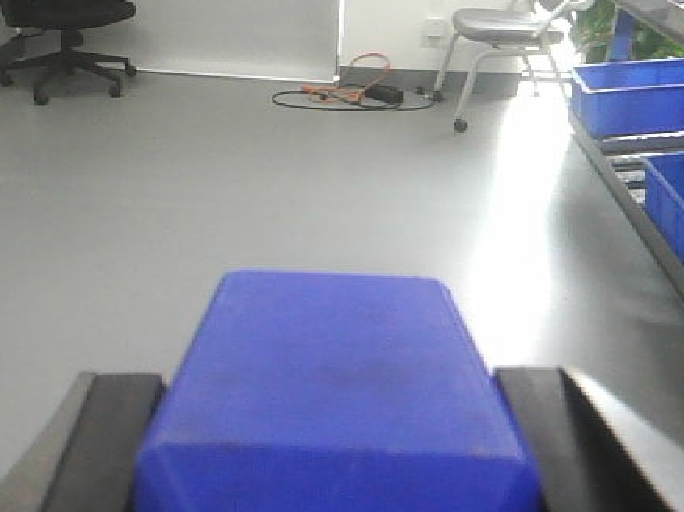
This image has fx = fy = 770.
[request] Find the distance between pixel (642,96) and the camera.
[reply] ~2.639 metres
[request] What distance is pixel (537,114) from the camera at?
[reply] ~3.537 metres
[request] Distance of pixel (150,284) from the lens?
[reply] ~2.103 metres
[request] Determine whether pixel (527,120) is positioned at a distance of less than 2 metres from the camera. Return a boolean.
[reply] False
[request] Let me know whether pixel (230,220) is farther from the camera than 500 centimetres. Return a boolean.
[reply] False
